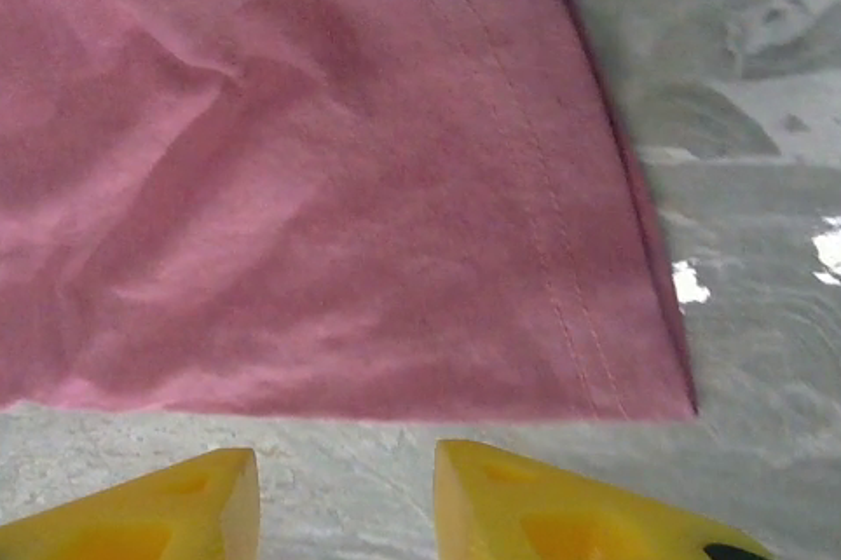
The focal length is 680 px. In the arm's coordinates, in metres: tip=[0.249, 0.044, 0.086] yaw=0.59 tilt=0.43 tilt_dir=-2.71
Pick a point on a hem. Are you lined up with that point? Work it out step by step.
Hem: at (641, 367)
Where the gripper would land: (474, 267)
Gap right in the picture ≈ 0.037 m
Gap up in the picture ≈ -0.020 m
Picture right, in the arm's axes = (cos(yaw), sin(yaw)) = (cos(0.59), sin(0.59)) = (0.831, 0.556)
Picture up, in the arm's axes = (-sin(yaw), cos(yaw)) = (-0.556, 0.831)
Move = gap right × picture right + gap up × picture up = 0.037 × (0.831, 0.556) + (-0.020) × (-0.556, 0.831) = (0.042, 0.004) m
Goal = tip + move = (0.249, 0.044) + (0.042, 0.004) = (0.291, 0.048) m
Length of the move = √(0.042² + 0.004²) = 0.042 m
Lined up (within 0.02 m)? 0.042 ≥ 0.02, so no
